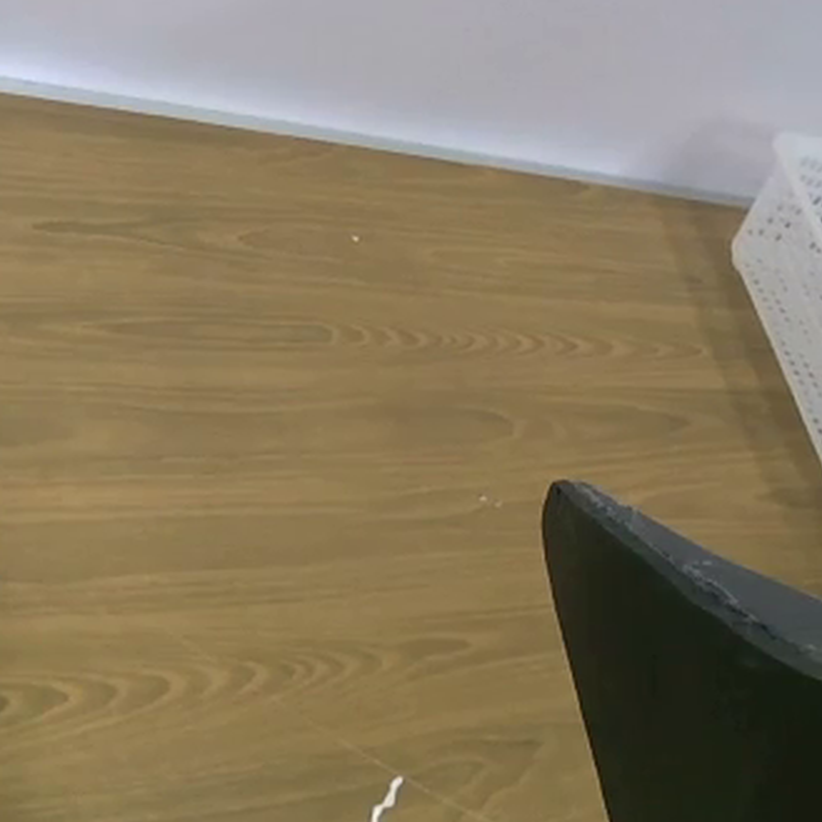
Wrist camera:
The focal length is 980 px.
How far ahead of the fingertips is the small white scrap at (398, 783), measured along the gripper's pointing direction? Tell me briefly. 2.7 inches from the fingertips.
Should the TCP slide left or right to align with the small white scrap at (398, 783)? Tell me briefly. From what I can see, right.
